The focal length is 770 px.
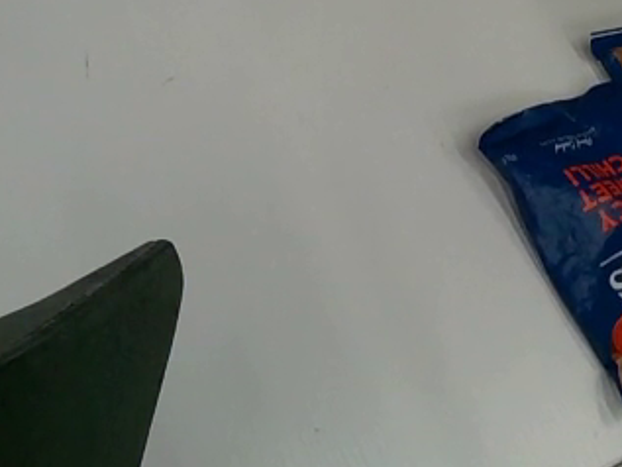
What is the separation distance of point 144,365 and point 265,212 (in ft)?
1.009

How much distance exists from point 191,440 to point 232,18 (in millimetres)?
256

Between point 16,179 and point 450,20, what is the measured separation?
0.297 m

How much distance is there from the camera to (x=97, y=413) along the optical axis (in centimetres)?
11.7

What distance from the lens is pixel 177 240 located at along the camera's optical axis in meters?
0.425

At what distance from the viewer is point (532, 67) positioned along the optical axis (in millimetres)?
524

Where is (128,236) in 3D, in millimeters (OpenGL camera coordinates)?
(-95, 0, -421)

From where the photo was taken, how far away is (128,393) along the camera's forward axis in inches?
5.06

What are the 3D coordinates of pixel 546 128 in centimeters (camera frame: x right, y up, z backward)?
(15.3, 6.8, -47.9)

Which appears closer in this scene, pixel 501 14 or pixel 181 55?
pixel 181 55

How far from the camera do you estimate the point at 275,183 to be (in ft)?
1.475

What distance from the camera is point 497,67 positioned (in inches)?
20.39

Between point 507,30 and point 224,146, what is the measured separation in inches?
8.99

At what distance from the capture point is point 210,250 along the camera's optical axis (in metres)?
0.427

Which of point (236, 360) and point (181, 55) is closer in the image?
point (236, 360)

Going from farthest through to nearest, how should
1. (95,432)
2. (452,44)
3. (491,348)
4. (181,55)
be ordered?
(452,44) > (181,55) > (491,348) > (95,432)

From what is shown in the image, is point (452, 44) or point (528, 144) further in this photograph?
point (452, 44)

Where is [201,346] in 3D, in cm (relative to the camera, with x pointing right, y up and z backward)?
(-5.4, -5.6, -40.6)

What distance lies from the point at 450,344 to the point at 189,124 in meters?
0.196

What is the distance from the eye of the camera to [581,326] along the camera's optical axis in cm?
44.7

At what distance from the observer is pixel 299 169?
45.6 centimetres

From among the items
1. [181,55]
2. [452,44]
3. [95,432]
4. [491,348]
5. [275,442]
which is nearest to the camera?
[95,432]

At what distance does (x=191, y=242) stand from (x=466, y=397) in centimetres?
17.1
